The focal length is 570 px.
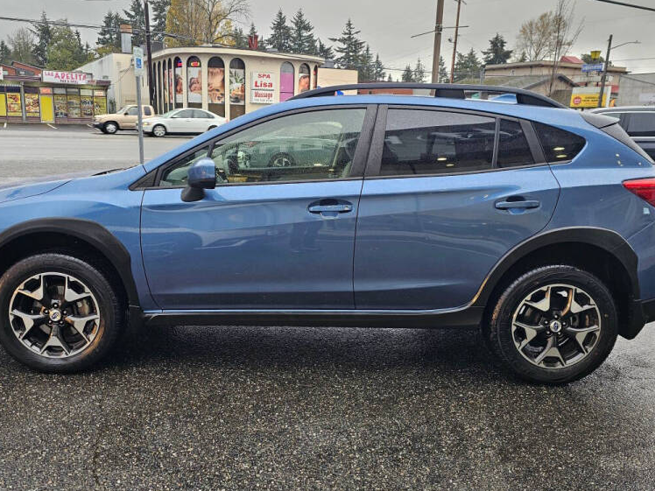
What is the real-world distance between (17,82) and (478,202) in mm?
46454

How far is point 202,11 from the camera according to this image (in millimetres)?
58214

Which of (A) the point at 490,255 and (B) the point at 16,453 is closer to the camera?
(B) the point at 16,453

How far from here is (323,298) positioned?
132 inches

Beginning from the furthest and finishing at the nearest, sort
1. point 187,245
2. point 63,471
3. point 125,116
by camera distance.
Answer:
point 125,116, point 187,245, point 63,471

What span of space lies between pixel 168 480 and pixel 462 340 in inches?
98.3

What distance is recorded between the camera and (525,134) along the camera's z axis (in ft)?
11.2

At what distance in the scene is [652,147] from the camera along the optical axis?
10.3 m

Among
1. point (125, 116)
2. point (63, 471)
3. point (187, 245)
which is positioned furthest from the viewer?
point (125, 116)

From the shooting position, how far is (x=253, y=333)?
4234mm

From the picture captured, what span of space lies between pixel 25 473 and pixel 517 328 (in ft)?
8.71

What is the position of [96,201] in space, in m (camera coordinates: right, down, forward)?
(-1.35, -0.26, 3.27)

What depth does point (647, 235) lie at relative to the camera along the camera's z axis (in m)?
3.36

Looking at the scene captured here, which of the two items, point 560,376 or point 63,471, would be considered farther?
point 560,376

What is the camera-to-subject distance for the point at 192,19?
58110 millimetres

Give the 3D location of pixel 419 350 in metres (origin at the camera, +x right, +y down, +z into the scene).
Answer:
(0.63, 0.73, 4.02)

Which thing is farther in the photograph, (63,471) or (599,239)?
(599,239)

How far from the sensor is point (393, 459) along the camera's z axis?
106 inches

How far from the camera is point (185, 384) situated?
3.33 metres

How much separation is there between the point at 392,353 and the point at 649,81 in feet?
209

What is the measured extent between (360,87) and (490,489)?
7.99 feet

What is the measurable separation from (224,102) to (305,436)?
43139mm

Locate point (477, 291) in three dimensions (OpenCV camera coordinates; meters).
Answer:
(0.87, 0.27, 3.36)
